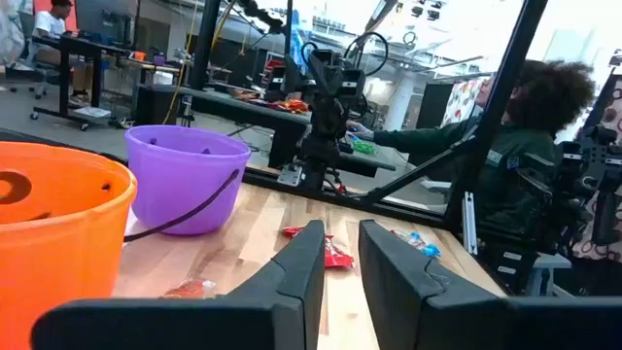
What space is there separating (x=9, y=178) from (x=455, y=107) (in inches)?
124.22

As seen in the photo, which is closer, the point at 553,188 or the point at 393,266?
the point at 393,266

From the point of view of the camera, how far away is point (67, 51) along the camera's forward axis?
3704 mm

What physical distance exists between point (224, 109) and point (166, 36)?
4.294 m

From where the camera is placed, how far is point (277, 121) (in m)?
1.068

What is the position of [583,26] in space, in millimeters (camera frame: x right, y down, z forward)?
(2654, -1488, 3067)

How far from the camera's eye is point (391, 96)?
14.916ft

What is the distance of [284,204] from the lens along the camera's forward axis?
0.683 m

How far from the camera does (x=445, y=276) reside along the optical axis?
6.6 centimetres

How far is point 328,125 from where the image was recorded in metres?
0.691

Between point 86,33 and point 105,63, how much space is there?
397 millimetres

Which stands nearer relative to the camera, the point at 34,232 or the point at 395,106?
the point at 34,232

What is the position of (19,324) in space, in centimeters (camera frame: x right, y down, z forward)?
(-19.7, 9.8, 21.0)

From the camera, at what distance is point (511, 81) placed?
684mm

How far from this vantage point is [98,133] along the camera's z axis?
12.137 feet

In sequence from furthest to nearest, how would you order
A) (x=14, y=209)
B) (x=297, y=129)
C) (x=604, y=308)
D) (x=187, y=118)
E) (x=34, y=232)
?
(x=187, y=118) > (x=297, y=129) > (x=14, y=209) > (x=34, y=232) > (x=604, y=308)

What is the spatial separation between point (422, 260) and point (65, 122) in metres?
4.864

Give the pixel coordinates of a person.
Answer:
(530, 146)
